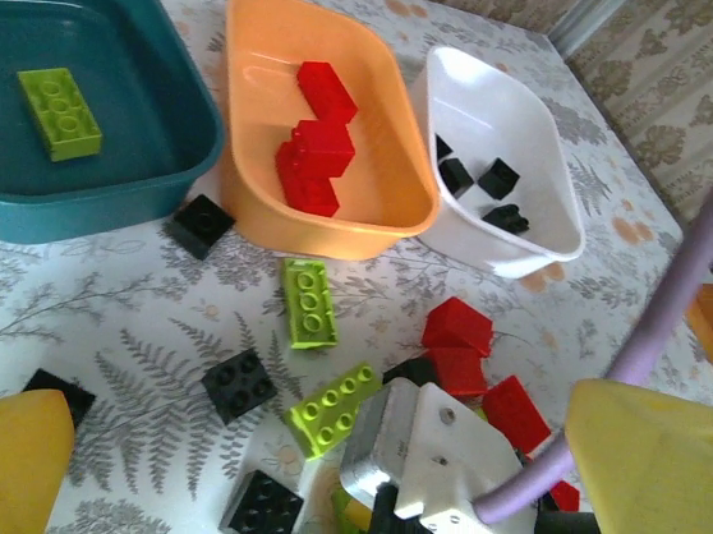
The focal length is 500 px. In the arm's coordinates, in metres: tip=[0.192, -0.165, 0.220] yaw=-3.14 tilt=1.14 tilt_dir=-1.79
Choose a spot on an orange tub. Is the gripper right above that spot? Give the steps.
Orange tub: at (387, 189)
Where the gripper would land: (139, 527)
Offset right in the image ≈ 0.155 m
Offset up in the image ≈ 0.255 m
Image right, in the arm's axes = (cos(yaw), sin(yaw)) = (cos(-3.14), sin(-3.14)) = (-1.000, -0.002)
Image up, in the arm's axes = (-sin(yaw), cos(yaw)) = (0.002, -1.000)
Move = offset right × image right + offset up × image up = 0.155 × (-1.000, -0.002) + 0.255 × (0.002, -1.000) = (-0.154, -0.255) m
New position = tip + move = (0.192, -0.165) + (-0.154, -0.255) = (0.038, -0.420) m
Length of the move = √((-0.154)² + (-0.255)²) = 0.298 m
Lined up (within 0.02 m)? 0.298 ≥ 0.02, so no
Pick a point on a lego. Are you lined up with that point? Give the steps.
Lego: at (67, 125)
Where the gripper would land: (139, 527)
Offset right in the image ≈ -0.095 m
Offset up in the image ≈ 0.225 m
Image right, in the arm's axes = (cos(yaw), sin(yaw)) = (cos(-3.14), sin(-3.14)) = (-1.000, -0.002)
Image up, in the arm's axes = (-sin(yaw), cos(yaw)) = (0.002, -1.000)
Move = offset right × image right + offset up × image up = -0.095 × (-1.000, -0.002) + 0.225 × (0.002, -1.000) = (0.095, -0.225) m
New position = tip + move = (0.192, -0.165) + (0.095, -0.225) = (0.287, -0.390) m
Length of the move = √(0.095² + (-0.225)²) = 0.244 m
Lined up (within 0.02 m)? 0.244 ≥ 0.02, so no
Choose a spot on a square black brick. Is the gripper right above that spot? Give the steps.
Square black brick: at (199, 224)
Where the gripper would land: (139, 527)
Offset right in the image ≈ 0.002 m
Offset up in the image ≈ 0.172 m
Image right, in the arm's axes = (cos(yaw), sin(yaw)) = (cos(-3.14), sin(-3.14)) = (-1.000, -0.002)
Image up, in the arm's axes = (-sin(yaw), cos(yaw)) = (0.002, -1.000)
Move = offset right × image right + offset up × image up = 0.002 × (-1.000, -0.002) + 0.172 × (0.002, -1.000) = (-0.002, -0.172) m
New position = tip + move = (0.192, -0.165) + (-0.002, -0.172) = (0.190, -0.337) m
Length of the move = √((-0.002)² + (-0.172)²) = 0.172 m
Lined up (within 0.02 m)? 0.172 ≥ 0.02, so no
